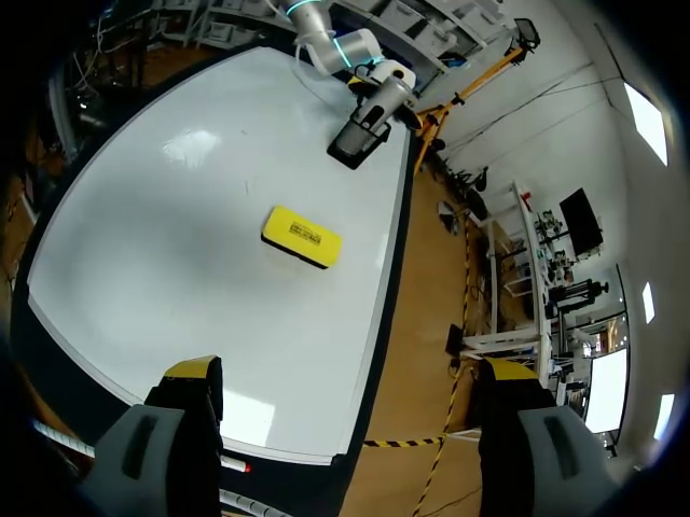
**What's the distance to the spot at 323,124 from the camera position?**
435 millimeters

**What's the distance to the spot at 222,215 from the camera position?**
273 millimeters

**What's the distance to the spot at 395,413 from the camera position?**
1174 millimeters

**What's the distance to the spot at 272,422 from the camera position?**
222 millimeters

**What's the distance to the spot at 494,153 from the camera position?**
2094 millimeters

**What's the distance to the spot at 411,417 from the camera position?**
1220 millimeters

